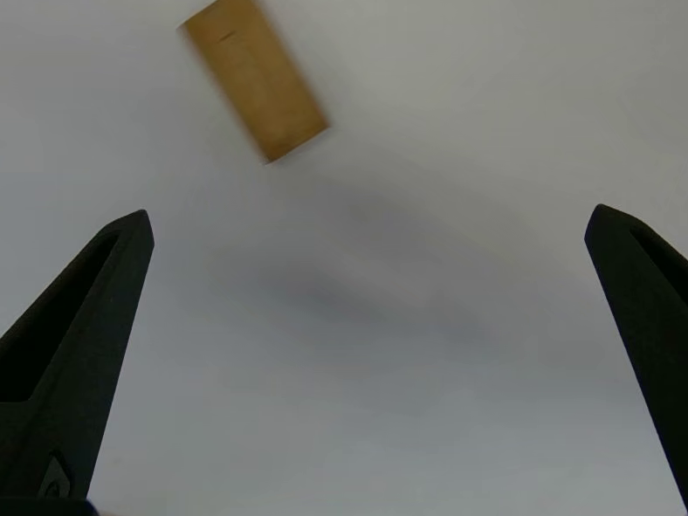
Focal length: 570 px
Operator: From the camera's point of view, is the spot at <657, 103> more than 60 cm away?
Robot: no
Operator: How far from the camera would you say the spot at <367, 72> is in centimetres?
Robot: 28.6
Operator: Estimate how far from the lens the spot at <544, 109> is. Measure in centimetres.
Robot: 30.4
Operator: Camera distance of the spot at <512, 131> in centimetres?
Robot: 30.6
